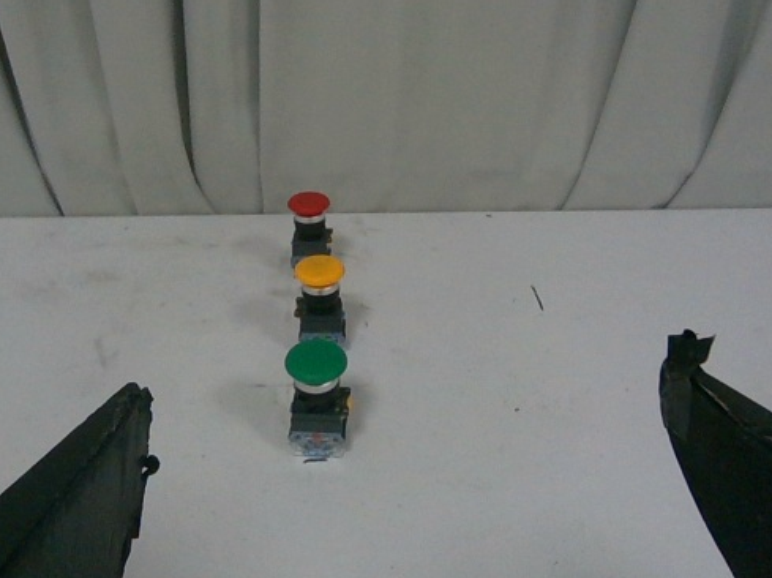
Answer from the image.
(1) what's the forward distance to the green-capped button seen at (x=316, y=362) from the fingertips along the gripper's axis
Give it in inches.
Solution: The green-capped button seen at (x=316, y=362): 8.7 in.
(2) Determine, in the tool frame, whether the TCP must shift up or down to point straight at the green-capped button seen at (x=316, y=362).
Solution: It's down.
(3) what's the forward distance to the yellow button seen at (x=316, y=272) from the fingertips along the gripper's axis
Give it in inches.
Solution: The yellow button seen at (x=316, y=272): 12.6 in.
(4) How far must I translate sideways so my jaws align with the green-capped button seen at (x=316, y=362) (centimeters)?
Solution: 1.7 cm left, more or less.
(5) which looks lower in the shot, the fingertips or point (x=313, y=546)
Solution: In the shot, point (x=313, y=546) appears lower than the fingertips.
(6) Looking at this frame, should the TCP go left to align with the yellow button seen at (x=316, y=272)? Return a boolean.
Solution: True
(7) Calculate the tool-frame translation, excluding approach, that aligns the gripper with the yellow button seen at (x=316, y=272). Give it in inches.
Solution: Move 0.7 in left and 7.2 in down.
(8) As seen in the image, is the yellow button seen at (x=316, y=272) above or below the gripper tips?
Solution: The yellow button seen at (x=316, y=272) appears above the gripper tips in the image.
